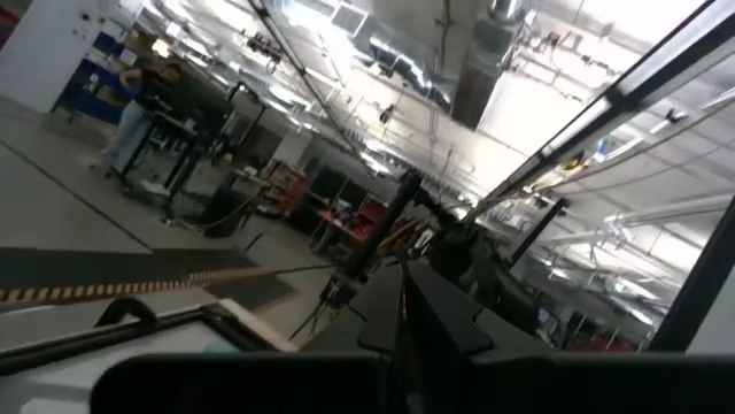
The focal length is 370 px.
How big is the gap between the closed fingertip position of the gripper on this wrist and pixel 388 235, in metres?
1.16

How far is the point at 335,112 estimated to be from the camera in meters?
5.39

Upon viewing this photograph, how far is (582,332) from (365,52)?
4398 millimetres

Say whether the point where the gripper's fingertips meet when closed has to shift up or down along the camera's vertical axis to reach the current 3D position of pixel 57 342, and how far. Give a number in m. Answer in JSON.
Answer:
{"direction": "down", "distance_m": 0.144}

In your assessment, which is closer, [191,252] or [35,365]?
[35,365]

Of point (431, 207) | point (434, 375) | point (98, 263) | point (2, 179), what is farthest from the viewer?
point (2, 179)

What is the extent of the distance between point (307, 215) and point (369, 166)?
1.15 meters

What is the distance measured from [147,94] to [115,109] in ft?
5.65

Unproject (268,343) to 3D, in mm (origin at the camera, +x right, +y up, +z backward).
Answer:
(-213, -275, -768)

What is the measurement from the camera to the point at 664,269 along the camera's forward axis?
4.54 m

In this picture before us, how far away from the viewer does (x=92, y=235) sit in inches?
105.76

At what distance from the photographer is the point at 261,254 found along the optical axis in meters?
4.65

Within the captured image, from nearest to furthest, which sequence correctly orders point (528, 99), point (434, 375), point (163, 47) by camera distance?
point (434, 375) < point (528, 99) < point (163, 47)

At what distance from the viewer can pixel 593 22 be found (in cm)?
247.1

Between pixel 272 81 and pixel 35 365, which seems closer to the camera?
pixel 35 365

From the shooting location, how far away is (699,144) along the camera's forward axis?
9.527 ft

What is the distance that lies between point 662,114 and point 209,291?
3834 millimetres

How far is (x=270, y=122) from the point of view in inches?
205.83

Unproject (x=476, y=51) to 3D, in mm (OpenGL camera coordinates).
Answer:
(825, 1248, -2903)

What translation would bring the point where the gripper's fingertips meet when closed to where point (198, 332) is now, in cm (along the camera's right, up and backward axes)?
(-32.3, -20.2, -56.0)

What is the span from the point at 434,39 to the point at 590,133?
6.169ft

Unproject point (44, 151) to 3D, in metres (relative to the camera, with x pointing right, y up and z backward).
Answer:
(-3.254, 0.589, -3.664)

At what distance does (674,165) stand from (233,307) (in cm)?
392.3

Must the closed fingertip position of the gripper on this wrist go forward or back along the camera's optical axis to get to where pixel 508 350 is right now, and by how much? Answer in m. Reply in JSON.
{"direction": "back", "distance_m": 0.052}

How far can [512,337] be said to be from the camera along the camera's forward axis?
6.2 centimetres

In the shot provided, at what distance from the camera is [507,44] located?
2.64 meters
